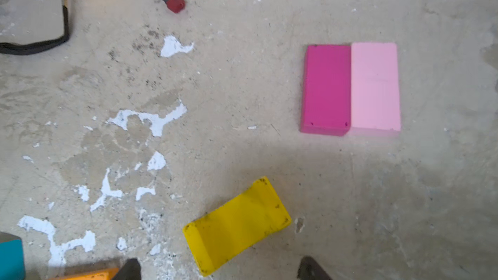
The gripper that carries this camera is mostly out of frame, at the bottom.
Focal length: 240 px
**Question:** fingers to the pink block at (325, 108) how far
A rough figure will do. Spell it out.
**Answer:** twelve centimetres

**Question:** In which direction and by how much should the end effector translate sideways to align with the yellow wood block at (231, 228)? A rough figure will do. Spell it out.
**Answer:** one centimetre to the right

